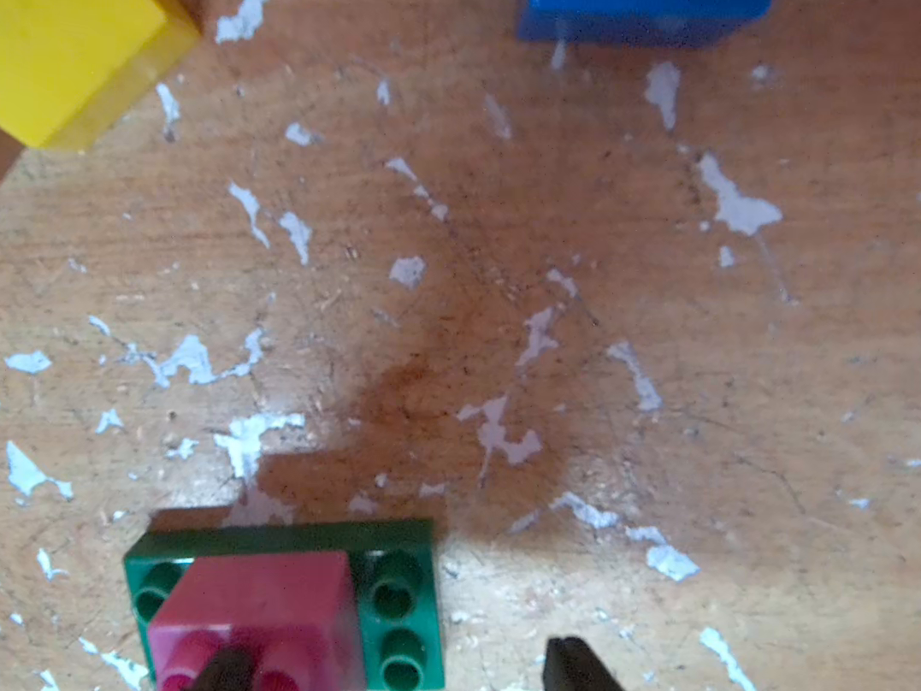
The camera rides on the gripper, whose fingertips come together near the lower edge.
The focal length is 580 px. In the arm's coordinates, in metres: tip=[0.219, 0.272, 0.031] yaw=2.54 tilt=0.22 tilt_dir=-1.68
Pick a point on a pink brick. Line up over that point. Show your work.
Pink brick: at (259, 600)
Going straight down, the gripper lands at: (408, 621)
Gap right in the picture ≈ -0.024 m
Gap up in the picture ≈ 0.009 m
Picture right, in the arm's axes = (cos(yaw), sin(yaw)) = (cos(2.54), sin(2.54)) = (-0.824, 0.566)
Picture up, in the arm's axes = (-sin(yaw), cos(yaw)) = (-0.566, -0.824)
Move = gap right · picture right + gap up · picture up = -0.024 · (-0.824, 0.566) + 0.009 · (-0.566, -0.824) = (0.015, -0.021) m
New position = tip + move = (0.219, 0.272) + (0.015, -0.021) = (0.234, 0.251) m
Length of the move = √(0.015² + (-0.021)²) = 0.026 m
Lined up before the move (within 0.02 m)? 0.026 ≥ 0.02, so no
